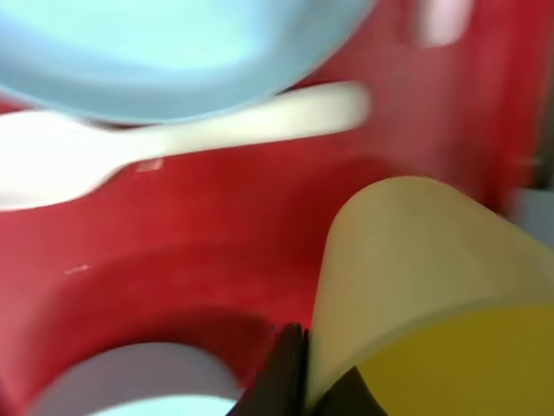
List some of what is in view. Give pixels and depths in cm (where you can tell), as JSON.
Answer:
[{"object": "white spoon", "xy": [115, 145], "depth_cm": 14.1}, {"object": "small yellow cup", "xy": [462, 301]}]

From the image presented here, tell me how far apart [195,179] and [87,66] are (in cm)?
5.7

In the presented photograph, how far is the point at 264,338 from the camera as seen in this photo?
0.709 feet

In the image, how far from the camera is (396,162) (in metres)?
0.203

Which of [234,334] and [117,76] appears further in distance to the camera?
[234,334]

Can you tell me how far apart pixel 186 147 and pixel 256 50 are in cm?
4.7

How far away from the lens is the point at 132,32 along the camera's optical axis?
0.134m

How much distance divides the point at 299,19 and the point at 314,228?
101 mm

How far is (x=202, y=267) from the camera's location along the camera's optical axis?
184 mm

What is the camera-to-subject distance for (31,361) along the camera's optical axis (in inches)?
6.71

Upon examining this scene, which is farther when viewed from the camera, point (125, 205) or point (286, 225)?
point (286, 225)

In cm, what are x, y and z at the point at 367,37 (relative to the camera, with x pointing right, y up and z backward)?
(4.2, 7.8, -16.9)

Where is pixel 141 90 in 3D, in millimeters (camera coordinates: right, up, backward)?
(-47, 41, -136)

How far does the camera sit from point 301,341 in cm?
8.2

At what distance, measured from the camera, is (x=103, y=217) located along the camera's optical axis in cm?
15.8

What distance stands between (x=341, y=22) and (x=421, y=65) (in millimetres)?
57

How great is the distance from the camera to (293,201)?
0.188 metres

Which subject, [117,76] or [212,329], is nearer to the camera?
[117,76]
